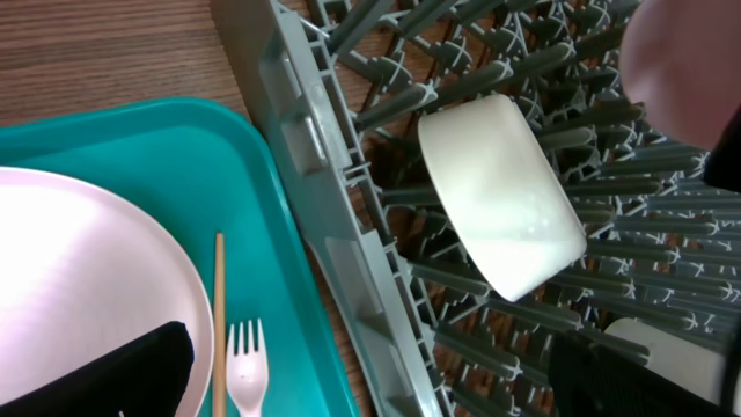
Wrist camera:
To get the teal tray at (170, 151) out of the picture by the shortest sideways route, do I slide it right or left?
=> left
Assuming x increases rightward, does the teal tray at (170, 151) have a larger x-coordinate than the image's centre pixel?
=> no
